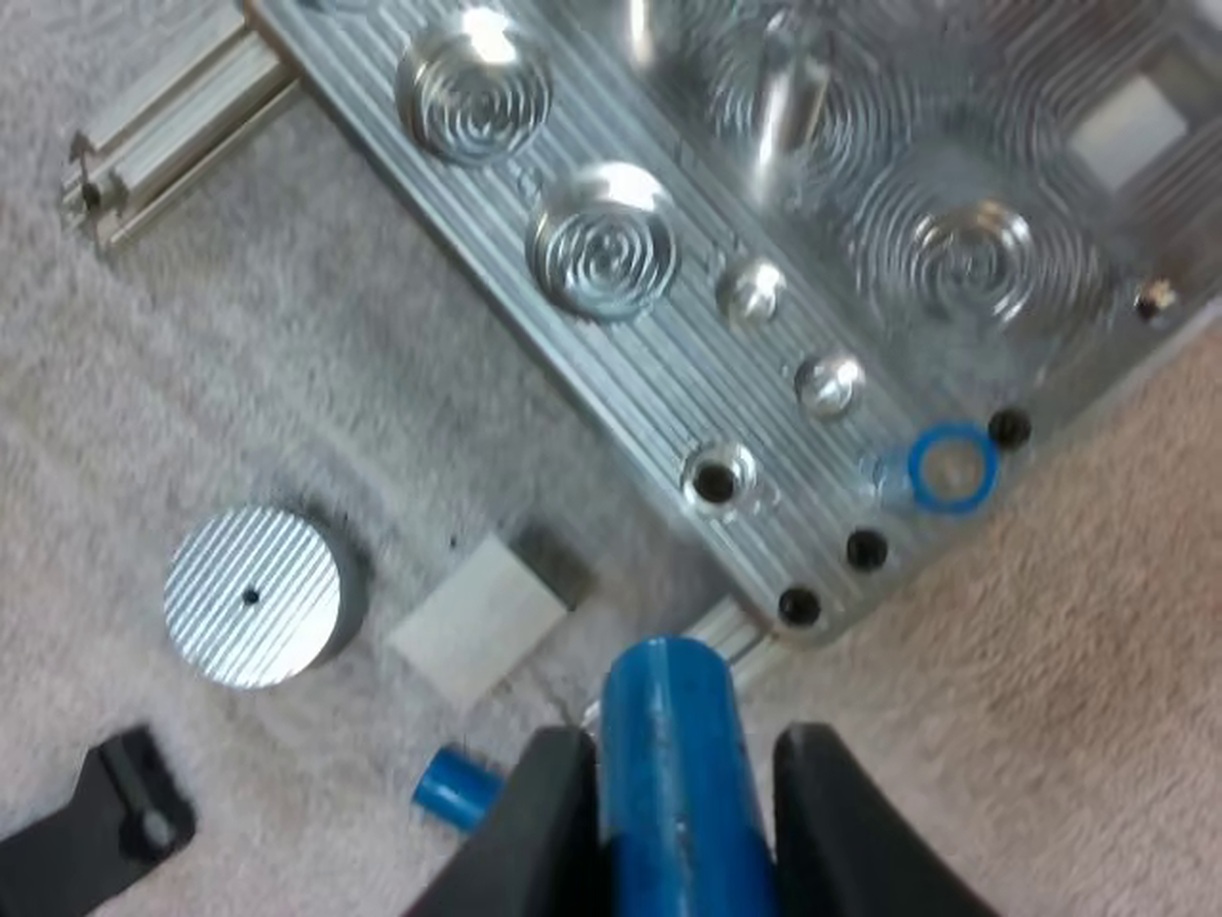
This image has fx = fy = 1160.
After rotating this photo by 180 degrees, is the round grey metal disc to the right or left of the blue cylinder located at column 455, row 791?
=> right
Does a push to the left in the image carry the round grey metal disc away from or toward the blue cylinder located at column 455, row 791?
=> away from
